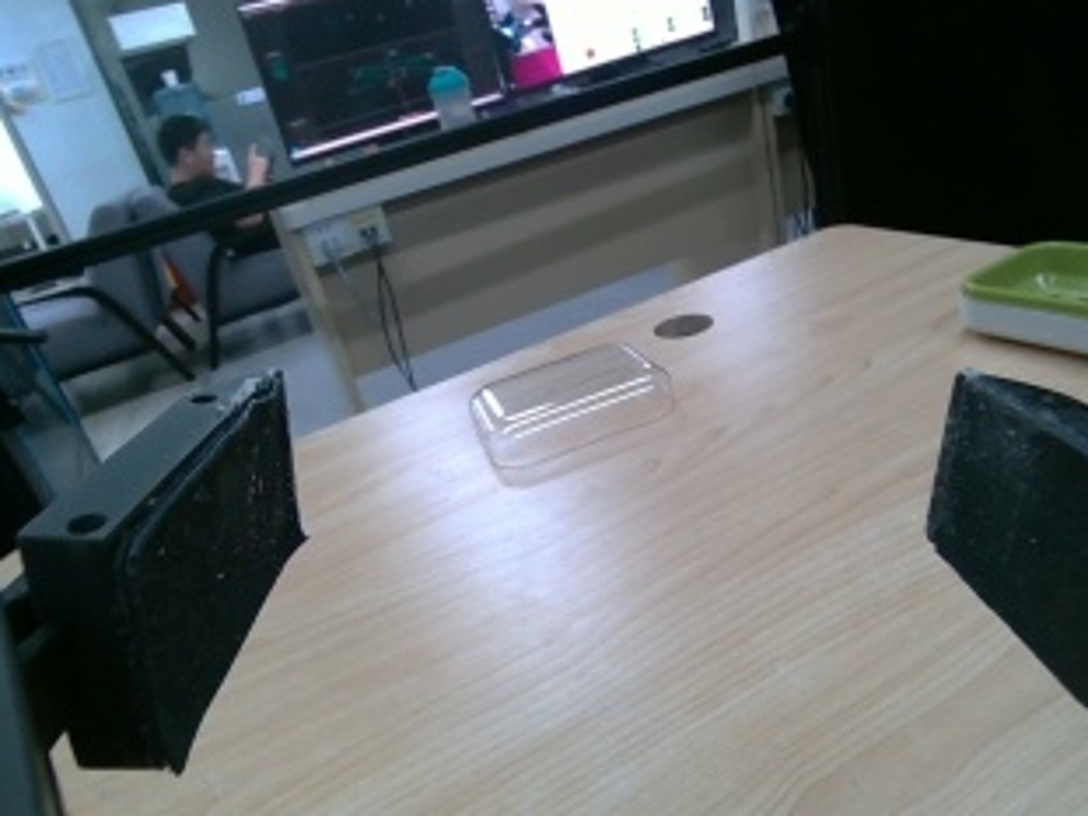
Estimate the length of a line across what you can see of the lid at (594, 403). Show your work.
True span ≈ 14.6 cm
Edge pixels: (479, 445), (670, 376)
Span in pixels = √((670 - 479)² + (445 - 376)²) = 203 px
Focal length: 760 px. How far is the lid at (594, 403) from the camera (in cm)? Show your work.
Depth = focal length × true span / span in pixels = 760 × 14.6 / 203 = 54.7 cm
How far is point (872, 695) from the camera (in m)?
0.28
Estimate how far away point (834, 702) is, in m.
0.28
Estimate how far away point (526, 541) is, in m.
0.43
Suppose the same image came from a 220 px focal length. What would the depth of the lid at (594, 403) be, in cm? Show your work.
Depth = focal length × true span / span in pixels = 220 × 14.6 / 203 = 15.8 cm
